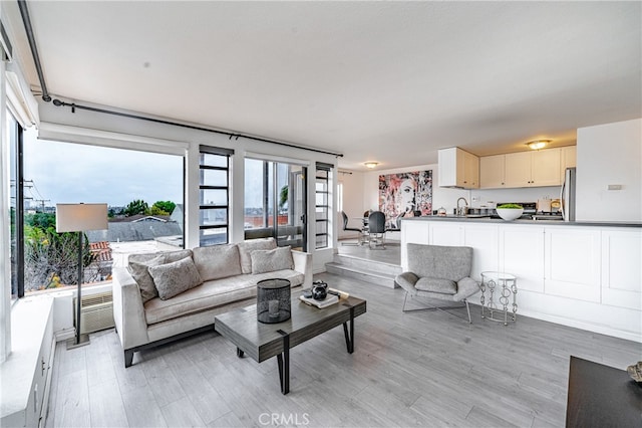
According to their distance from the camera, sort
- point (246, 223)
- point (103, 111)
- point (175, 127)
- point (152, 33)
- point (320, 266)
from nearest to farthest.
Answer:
point (152, 33) → point (103, 111) → point (175, 127) → point (246, 223) → point (320, 266)

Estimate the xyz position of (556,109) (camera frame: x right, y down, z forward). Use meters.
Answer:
(2.88, -1.28, 3.39)

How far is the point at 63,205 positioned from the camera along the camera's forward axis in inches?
101

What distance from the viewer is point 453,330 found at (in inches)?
122

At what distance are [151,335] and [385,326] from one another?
2419 mm

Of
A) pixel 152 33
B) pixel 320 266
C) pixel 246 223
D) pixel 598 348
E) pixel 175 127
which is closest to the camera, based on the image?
pixel 152 33

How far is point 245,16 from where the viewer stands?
175 cm

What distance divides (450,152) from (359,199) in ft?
13.7

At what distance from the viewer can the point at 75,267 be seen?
315 cm

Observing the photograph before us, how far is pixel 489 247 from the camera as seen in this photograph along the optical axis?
3791mm

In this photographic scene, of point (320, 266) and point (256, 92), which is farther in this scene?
point (320, 266)

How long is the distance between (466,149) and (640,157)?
241 centimetres

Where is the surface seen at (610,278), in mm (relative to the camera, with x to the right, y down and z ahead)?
(3180, 711, 3039)

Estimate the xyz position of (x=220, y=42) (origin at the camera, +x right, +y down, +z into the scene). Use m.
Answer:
(-0.74, -1.25, 2.03)

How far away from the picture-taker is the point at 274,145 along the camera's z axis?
196 inches

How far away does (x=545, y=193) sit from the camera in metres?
6.12

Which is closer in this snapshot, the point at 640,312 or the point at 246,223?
the point at 640,312

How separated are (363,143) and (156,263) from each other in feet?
12.7

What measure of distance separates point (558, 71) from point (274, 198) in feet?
13.7

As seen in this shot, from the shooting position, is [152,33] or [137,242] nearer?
[152,33]

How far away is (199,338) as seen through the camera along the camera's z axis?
2955 mm

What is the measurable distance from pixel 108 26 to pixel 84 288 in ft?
9.08

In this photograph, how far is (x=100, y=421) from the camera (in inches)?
71.1
